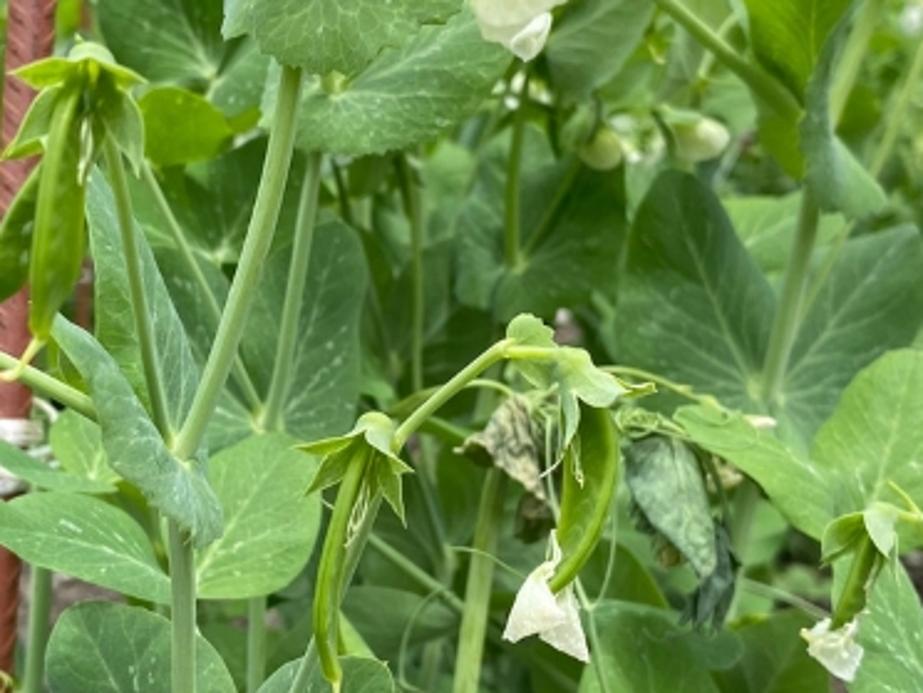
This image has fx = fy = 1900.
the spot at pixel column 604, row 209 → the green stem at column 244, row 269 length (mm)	211
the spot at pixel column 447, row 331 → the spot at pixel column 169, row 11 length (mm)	123
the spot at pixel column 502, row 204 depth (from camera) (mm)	538
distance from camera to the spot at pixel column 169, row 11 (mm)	500
